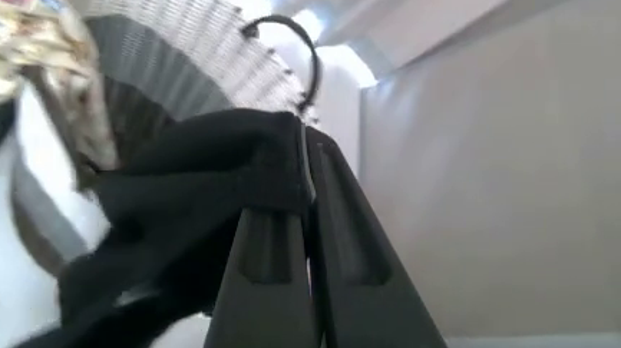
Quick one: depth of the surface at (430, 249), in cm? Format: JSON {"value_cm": 116.0}
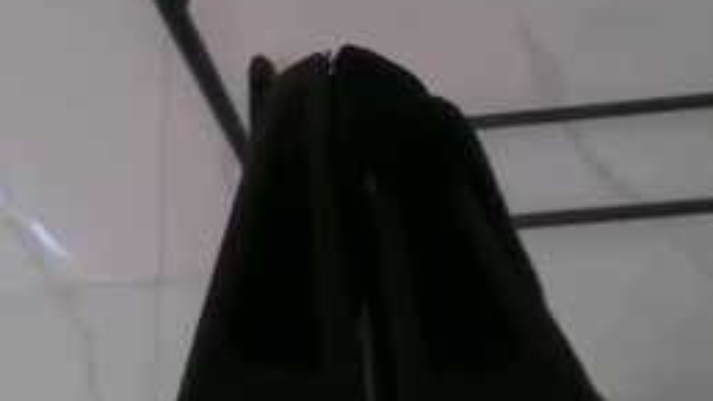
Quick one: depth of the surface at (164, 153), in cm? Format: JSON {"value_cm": 124.1}
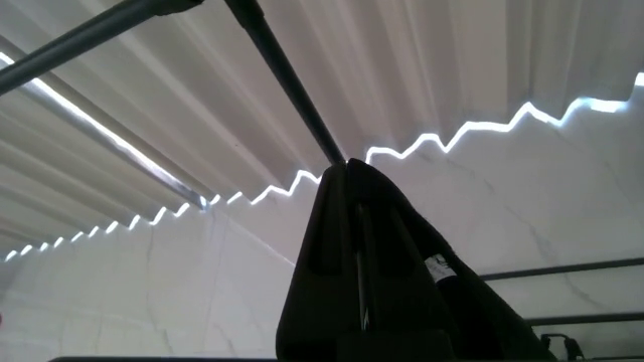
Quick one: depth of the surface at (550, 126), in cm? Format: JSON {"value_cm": 123.1}
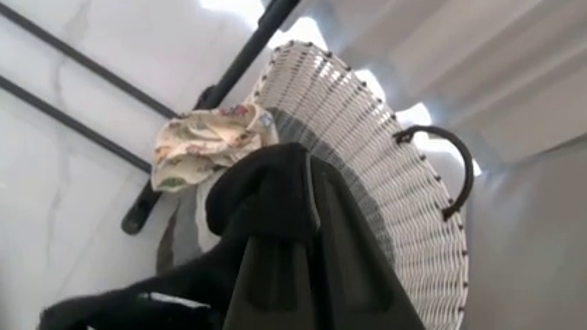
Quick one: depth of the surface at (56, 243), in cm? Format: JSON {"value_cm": 80.2}
